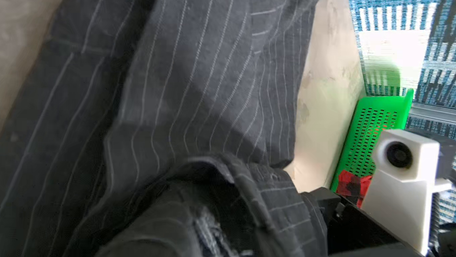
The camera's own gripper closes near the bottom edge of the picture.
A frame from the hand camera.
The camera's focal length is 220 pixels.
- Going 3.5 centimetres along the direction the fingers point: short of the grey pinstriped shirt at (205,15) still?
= yes
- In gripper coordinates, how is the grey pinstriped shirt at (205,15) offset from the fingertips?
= 0.5 centimetres left, 7.6 centimetres up, 6.4 centimetres forward
